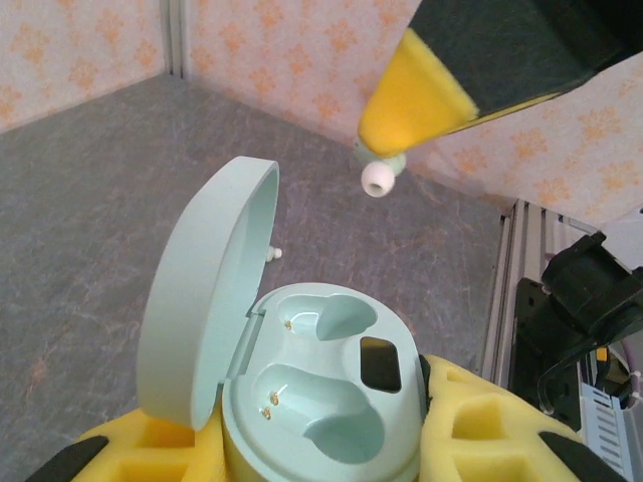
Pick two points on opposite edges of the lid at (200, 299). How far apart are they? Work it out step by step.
Real size ≈ 4.8 cm
Endpoints: (161, 418), (248, 158)
Apparent size = √((248 − 161)² + (418 − 158)²) = 274 px
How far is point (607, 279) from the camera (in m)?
0.351
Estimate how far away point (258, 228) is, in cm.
9.6
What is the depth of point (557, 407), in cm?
39.7
